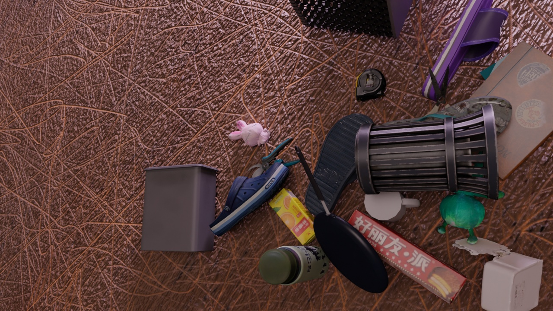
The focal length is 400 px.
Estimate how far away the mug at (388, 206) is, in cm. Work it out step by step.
Edge pixels: (364, 204), (420, 204)
Real span parallel to the image plane: about 11.8 cm
Apparent span = 420 - 364 = 56 px
Depth = focal length * real span / apparent span = 400 * 11.8 / 56 = 84.3 cm
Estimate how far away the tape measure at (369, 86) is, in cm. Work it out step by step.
Edge pixels: (370, 68), (370, 99)
Real span parallel to the image plane: about 7.4 cm
Apparent span = 99 - 68 = 31 px
Depth = focal length * real span / apparent span = 400 * 7.4 / 31 = 95.5 cm
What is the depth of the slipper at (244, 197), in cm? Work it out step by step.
Edge pixels: (210, 226), (287, 166)
Real span parallel to the image plane: about 24.1 cm
Apparent span = sqrt((287 - 210)^2 + (226 - 166)^2) = 98 px
Depth = focal length * real span / apparent span = 400 * 24.1 / 98 = 98.4 cm
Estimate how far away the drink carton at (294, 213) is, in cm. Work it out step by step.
Edge pixels: (276, 194), (314, 239)
Real span parallel to the image plane: about 14.0 cm
Apparent span = sqrt((314 - 276)^2 + (239 - 194)^2) = 59 px
Depth = focal length * real span / apparent span = 400 * 14.0 / 59 = 94.9 cm
